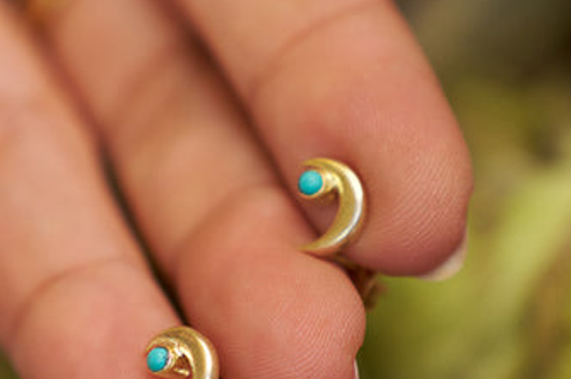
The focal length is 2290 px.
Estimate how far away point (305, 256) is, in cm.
28.2
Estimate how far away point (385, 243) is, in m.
0.282
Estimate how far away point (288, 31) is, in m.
0.308
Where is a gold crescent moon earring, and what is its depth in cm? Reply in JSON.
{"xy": [341, 219], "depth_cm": 28.3}
